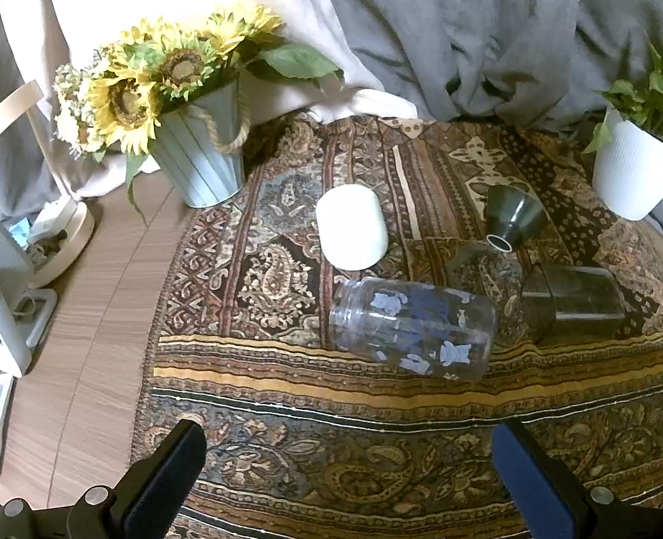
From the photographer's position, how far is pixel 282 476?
23.1 cm

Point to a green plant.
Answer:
[636, 169]

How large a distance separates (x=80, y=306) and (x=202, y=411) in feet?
0.884

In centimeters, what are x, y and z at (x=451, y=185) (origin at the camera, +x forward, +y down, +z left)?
(43.9, -11.7, -15.8)

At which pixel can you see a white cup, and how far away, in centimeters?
[353, 226], 32.6 centimeters

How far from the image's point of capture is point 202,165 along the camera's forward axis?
1.344 ft

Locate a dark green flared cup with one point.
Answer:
[513,215]

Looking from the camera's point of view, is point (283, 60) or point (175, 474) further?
point (283, 60)

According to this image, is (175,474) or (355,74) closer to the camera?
(175,474)

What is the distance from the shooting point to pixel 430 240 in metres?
0.374

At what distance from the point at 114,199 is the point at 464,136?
615mm

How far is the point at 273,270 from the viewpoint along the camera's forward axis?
37.1 centimetres

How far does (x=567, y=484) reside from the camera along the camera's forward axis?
58mm

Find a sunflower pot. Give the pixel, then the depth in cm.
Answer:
[203, 157], 40.0 cm

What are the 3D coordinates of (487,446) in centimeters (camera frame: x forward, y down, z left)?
(22.5, 13.5, -12.2)

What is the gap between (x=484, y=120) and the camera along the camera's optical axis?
50.0 cm

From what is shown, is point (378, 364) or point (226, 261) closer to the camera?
point (378, 364)

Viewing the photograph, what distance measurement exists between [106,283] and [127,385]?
6.93 inches

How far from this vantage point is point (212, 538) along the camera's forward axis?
0.200 metres

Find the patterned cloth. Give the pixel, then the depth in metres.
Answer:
(353, 483), 0.223 metres

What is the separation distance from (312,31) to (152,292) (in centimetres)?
39.6

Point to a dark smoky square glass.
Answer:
(571,302)

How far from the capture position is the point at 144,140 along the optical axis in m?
0.290
